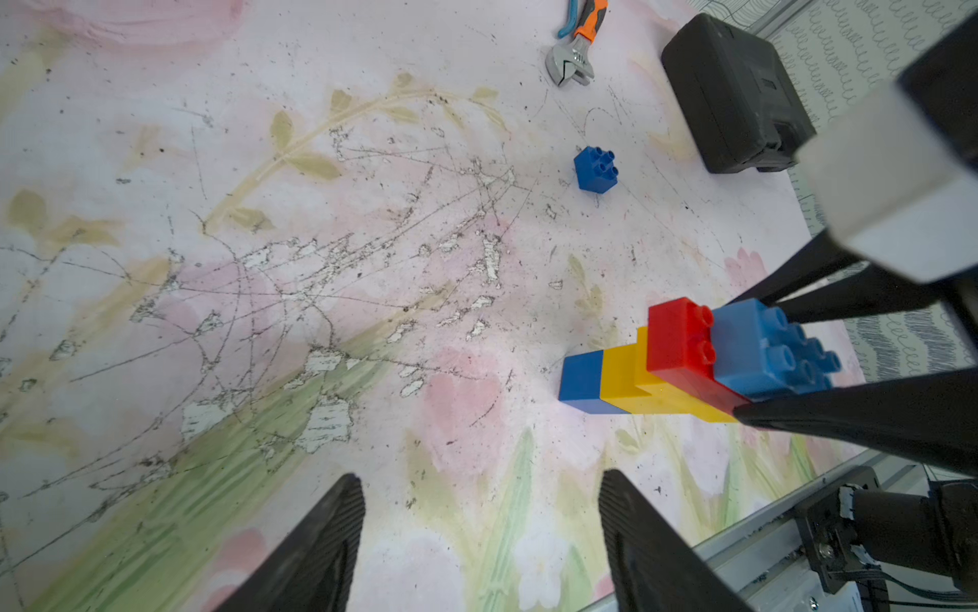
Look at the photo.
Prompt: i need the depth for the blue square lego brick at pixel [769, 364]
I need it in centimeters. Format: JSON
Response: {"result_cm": 13.5}

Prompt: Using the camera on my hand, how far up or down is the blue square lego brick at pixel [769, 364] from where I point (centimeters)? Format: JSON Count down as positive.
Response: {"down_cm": -0.5}

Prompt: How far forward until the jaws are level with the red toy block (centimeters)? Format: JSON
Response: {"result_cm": 5.7}

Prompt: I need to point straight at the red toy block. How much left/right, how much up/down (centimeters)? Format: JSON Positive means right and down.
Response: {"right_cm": 8.4, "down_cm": -0.1}

